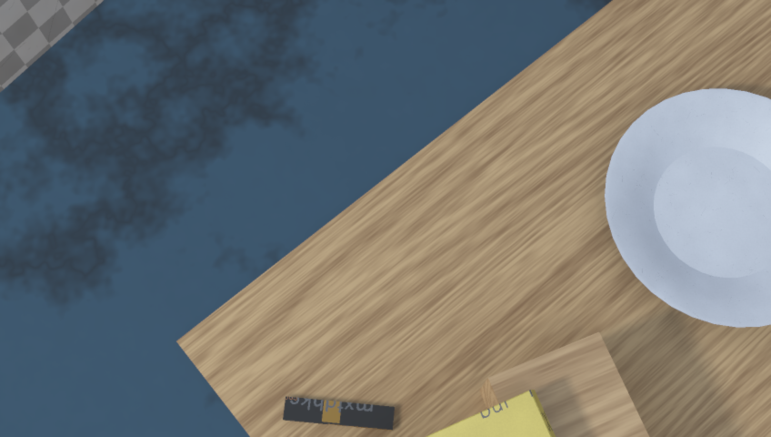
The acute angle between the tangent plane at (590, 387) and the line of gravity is 90°.
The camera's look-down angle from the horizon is 72°.
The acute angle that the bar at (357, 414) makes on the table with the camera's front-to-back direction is 85°.
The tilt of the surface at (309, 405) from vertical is 90°.
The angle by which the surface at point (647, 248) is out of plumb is 65°.
